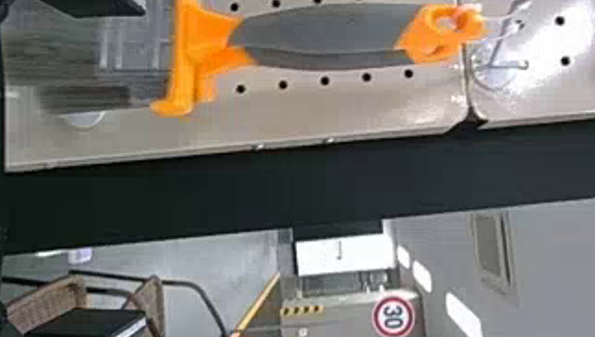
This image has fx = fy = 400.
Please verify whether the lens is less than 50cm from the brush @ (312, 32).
yes

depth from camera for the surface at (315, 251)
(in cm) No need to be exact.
I'd say 492cm.

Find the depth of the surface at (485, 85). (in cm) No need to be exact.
That's 26cm.

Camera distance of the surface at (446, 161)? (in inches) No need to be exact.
That's 11in.

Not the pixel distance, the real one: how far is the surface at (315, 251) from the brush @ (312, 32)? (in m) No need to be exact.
Somewhere around 4.86m.

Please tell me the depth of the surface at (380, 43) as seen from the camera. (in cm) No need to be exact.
Maybe 18cm.

